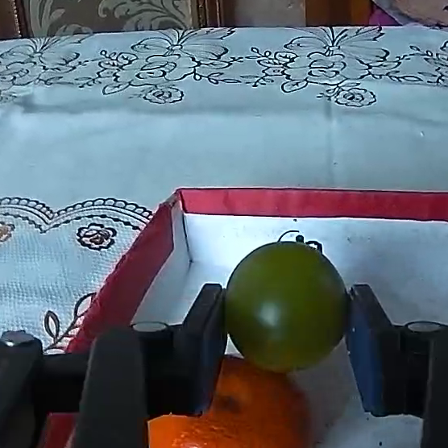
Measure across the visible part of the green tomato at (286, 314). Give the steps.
Physical size ≈ 3.2 cm
Edges: (286, 241), (286, 371)
Size in pixels = 371 - 241 = 130 px
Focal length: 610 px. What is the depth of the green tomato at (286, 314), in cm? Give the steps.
Distance from the camera = focal length * physical size / size in pixels = 610 * 3.2 / 130 = 15.0 cm
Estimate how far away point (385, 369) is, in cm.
10.3
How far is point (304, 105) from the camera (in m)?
0.366
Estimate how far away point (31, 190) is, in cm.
29.0
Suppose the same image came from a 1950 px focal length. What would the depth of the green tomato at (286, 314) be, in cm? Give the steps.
Distance from the camera = focal length * physical size / size in pixels = 1950 * 3.2 / 130 = 48.0 cm
